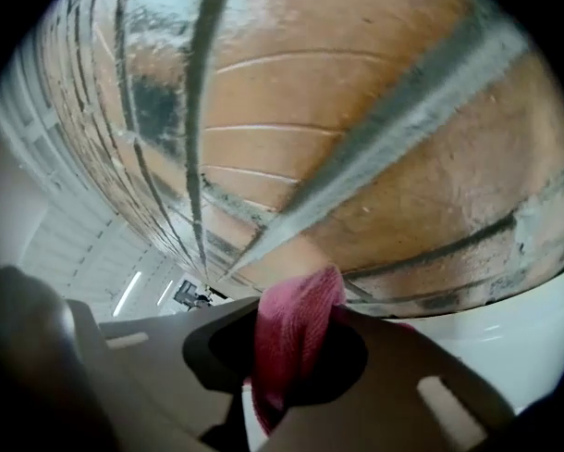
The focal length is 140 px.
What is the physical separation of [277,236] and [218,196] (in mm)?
35

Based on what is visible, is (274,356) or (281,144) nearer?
(281,144)

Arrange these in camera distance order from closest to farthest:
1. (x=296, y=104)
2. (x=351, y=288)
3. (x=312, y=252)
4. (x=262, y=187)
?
(x=296, y=104)
(x=262, y=187)
(x=312, y=252)
(x=351, y=288)

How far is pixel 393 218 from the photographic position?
36mm

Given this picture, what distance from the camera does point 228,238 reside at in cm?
9.8

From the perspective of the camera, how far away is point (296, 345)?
0.07 m

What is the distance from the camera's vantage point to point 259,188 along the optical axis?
0.161ft

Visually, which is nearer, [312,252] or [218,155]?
[218,155]

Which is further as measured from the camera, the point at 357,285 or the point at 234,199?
the point at 357,285

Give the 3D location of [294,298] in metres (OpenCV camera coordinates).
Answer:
(0.008, 0.046, 0.083)

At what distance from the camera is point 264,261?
10.6cm

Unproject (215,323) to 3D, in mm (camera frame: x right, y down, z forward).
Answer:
(-34, 50, 59)

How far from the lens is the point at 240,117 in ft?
0.10

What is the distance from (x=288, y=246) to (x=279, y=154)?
0.05 meters

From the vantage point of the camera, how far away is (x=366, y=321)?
61 millimetres

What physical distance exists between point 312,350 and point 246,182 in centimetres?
9.7

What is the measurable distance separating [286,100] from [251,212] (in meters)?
0.05

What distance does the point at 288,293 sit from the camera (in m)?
0.09

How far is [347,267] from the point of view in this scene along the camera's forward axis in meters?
0.08

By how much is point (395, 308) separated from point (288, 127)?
5.65 inches

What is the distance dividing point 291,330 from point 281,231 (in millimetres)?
60

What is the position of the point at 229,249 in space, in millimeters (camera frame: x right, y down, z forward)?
(-46, 21, 118)

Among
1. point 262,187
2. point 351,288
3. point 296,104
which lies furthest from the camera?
point 351,288
